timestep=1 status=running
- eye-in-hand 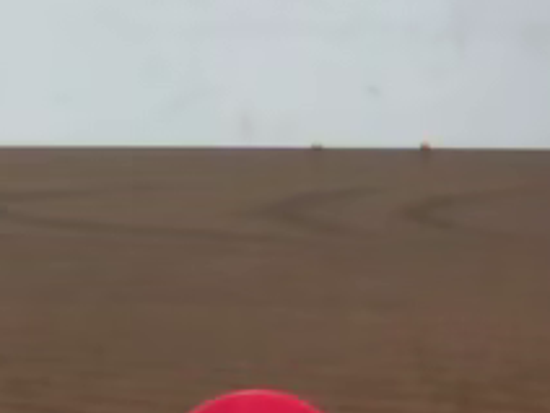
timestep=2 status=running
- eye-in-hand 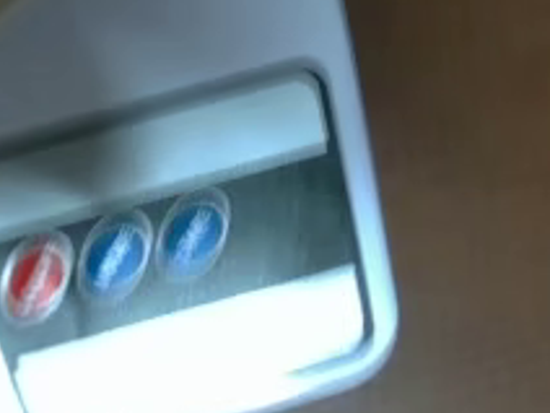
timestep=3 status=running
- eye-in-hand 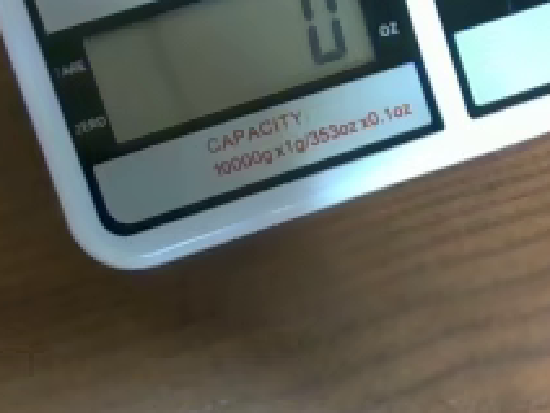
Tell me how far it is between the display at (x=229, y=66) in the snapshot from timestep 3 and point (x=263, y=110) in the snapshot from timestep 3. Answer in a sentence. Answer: The Euclidean distance from the display at (x=229, y=66) in the snapshot from timestep 3 to point (x=263, y=110) in the snapshot from timestep 3 measures 1.0 cm.
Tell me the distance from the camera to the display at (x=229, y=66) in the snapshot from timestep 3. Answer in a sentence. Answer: The distance from the camera to the display at (x=229, y=66) in the snapshot from timestep 3 comes out to 15.8 cm.
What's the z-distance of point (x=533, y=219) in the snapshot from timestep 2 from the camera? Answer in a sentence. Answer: The picture puts point (x=533, y=219) in the snapshot from timestep 2 at a depth of 18.0 cm.
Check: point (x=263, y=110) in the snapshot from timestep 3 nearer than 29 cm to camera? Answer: yes
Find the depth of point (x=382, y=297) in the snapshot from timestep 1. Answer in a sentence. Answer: From the lens, point (x=382, y=297) in the snapshot from timestep 1 is about 44.3 cm away.
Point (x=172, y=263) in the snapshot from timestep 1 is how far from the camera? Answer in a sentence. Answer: Judging by eye, point (x=172, y=263) in the snapshot from timestep 1 is 47.5 cm from the camera.
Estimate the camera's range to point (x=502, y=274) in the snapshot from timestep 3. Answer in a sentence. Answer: Along the camera's viewing axis, point (x=502, y=274) in the snapshot from timestep 3 is 18.0 cm out.
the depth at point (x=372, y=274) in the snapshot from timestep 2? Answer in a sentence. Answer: Point (x=372, y=274) in the snapshot from timestep 2 sits 15.7 cm from the camera.
